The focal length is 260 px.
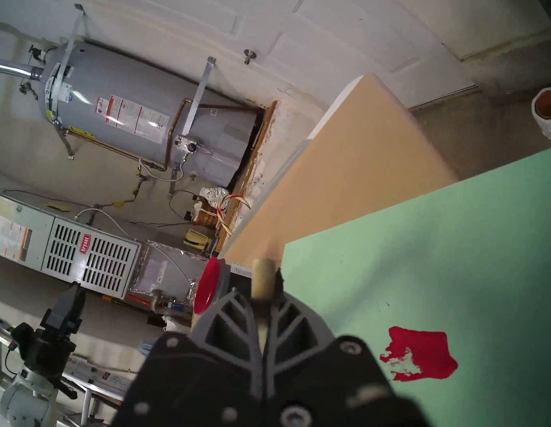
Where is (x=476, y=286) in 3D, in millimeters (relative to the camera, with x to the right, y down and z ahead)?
(98, 34, 113)

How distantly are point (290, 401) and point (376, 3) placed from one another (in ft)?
3.63

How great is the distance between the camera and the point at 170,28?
125.1 centimetres

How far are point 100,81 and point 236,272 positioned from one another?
1757mm

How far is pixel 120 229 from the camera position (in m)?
1.44

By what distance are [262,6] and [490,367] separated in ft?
4.22

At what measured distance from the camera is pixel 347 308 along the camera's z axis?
0.603ft

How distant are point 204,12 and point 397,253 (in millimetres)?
1410

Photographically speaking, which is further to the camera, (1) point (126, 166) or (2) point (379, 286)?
(1) point (126, 166)

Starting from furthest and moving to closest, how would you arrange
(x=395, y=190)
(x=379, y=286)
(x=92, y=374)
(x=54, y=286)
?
(x=54, y=286), (x=92, y=374), (x=395, y=190), (x=379, y=286)

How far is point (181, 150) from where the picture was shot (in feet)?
5.31

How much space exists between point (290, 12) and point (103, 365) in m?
2.15

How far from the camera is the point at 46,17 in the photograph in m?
1.20

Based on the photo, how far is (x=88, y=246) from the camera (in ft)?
4.28

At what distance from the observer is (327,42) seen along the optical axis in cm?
106.2

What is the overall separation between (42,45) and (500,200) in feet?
8.94

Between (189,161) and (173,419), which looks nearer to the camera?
(173,419)

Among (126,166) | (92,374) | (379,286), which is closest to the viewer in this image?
(379,286)

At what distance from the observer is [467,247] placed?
124 millimetres

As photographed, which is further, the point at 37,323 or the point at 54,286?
the point at 54,286

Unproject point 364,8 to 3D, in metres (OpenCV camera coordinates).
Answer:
(0.324, -0.732, 0.821)

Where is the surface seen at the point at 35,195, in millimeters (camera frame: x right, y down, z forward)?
(-1566, -128, 1378)

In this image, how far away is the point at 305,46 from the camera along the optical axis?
1.14 meters
